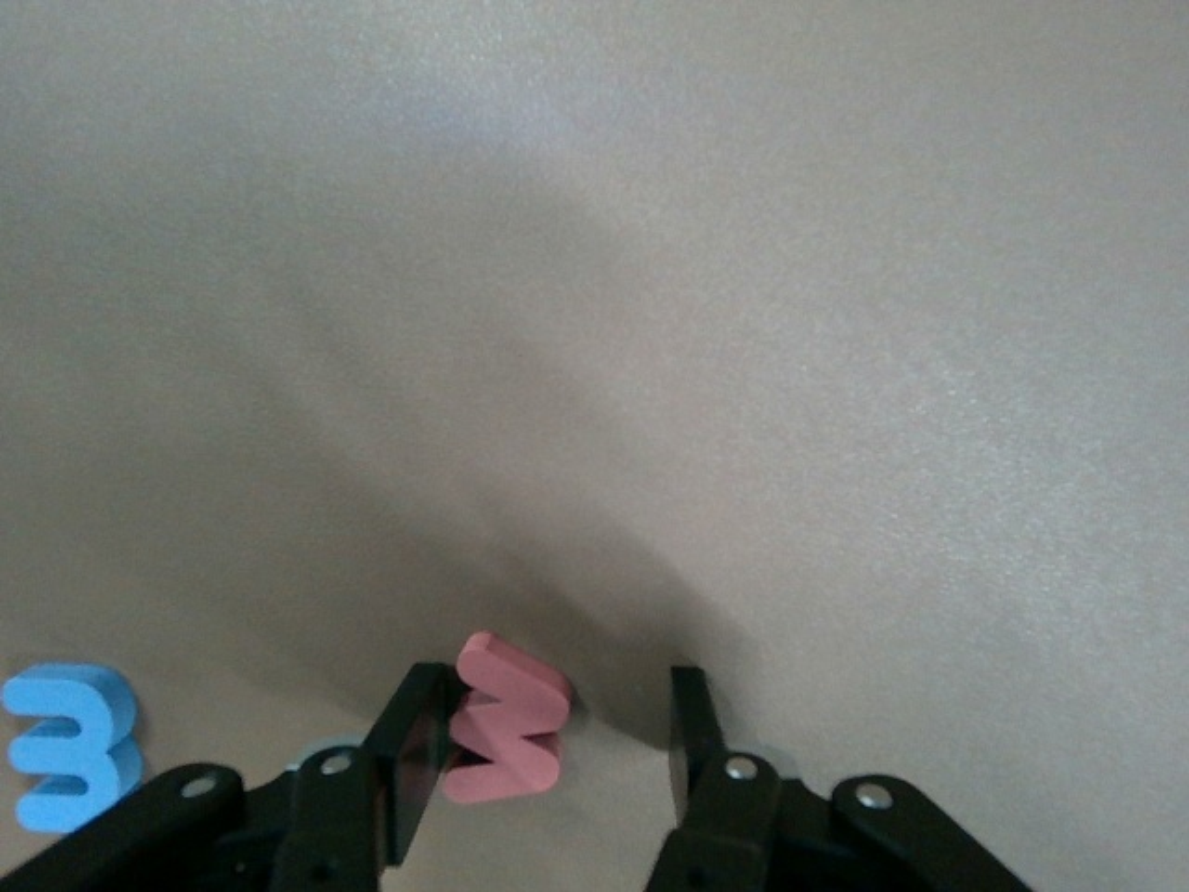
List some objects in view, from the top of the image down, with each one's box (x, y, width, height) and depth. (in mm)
pink foam number: [444, 632, 128, 171], 145 mm
blue foam number: [2, 663, 141, 170], 153 mm

